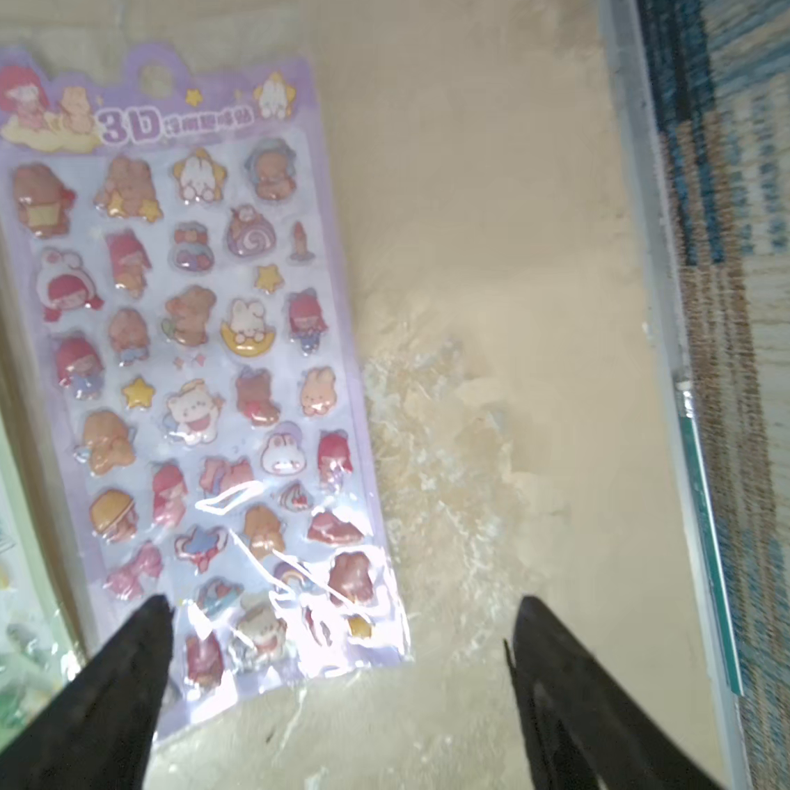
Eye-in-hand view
Can you tell me how I should move the hand, sideways, vertically and forward or back, to get to the lilac sheet at (x=190, y=360) in m? Round it. 0.05 to the left / 0.02 up / 0.08 forward
